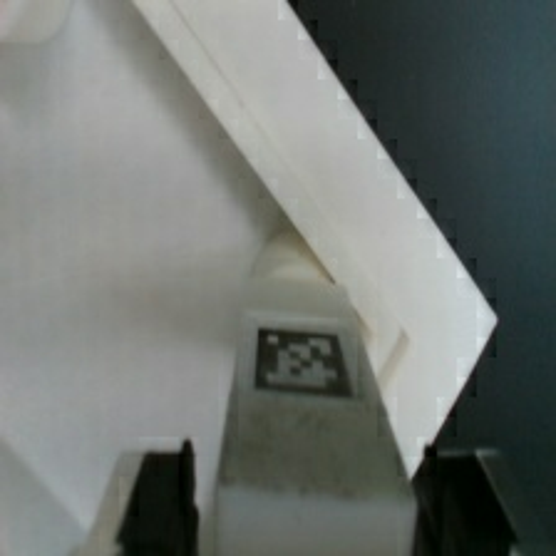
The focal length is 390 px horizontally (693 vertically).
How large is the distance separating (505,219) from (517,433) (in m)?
0.053

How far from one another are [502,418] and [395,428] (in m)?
0.061

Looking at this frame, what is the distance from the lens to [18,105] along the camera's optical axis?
14.2cm

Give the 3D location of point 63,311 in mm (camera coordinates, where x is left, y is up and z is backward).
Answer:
(86, -8, -155)

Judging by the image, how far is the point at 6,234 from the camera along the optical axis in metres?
0.150

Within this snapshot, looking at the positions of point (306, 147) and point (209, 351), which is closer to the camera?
point (306, 147)

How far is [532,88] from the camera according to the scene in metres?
0.140

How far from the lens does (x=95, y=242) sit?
5.91 inches

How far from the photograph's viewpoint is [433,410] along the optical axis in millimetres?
130

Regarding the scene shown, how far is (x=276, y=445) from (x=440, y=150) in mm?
108

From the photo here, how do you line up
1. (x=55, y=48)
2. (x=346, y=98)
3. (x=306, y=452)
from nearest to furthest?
(x=306, y=452) → (x=346, y=98) → (x=55, y=48)

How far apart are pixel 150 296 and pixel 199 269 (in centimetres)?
2.1

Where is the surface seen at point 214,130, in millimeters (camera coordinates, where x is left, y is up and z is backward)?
(24, 29, -142)

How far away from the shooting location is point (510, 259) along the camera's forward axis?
0.151 meters

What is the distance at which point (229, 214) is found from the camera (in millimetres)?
148

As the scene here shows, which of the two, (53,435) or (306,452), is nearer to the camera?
(306,452)

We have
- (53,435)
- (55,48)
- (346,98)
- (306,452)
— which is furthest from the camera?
(53,435)

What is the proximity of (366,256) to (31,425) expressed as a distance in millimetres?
143

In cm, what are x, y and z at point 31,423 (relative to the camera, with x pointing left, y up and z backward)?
(10.4, -3.5, -16.4)

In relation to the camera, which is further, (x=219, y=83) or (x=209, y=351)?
(x=209, y=351)

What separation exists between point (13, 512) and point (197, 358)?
0.093 metres

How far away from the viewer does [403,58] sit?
5.48 inches

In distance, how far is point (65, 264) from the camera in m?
0.152
